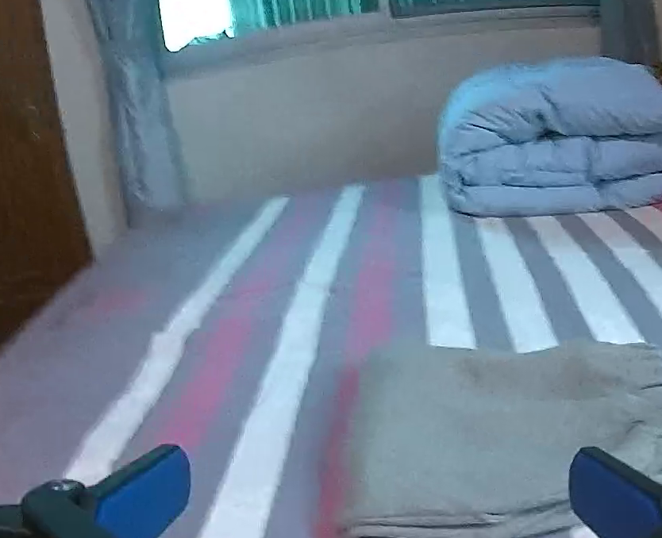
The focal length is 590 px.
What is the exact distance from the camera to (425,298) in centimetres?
94.5

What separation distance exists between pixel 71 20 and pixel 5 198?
0.728 metres

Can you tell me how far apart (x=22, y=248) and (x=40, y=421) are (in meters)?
1.680

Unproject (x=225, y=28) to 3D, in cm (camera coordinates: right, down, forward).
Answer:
(-43.2, -96.0, 221.0)

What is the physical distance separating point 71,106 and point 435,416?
1.996 meters

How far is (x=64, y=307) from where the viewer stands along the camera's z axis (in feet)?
3.736

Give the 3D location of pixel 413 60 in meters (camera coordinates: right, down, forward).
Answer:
(0.288, -0.764, 2.056)

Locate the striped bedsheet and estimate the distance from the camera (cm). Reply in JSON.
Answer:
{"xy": [271, 329], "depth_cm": 89.1}

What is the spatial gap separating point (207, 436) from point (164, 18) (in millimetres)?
2067

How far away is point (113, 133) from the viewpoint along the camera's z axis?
2.058 meters

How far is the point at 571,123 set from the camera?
110.2cm

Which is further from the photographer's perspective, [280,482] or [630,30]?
[630,30]

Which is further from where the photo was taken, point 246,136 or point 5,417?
point 246,136

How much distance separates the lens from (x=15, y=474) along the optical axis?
57.5cm

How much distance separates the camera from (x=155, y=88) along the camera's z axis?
2065 millimetres

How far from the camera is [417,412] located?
54.1 cm

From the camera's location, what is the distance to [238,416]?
0.651 m

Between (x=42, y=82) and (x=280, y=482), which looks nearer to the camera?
(x=280, y=482)
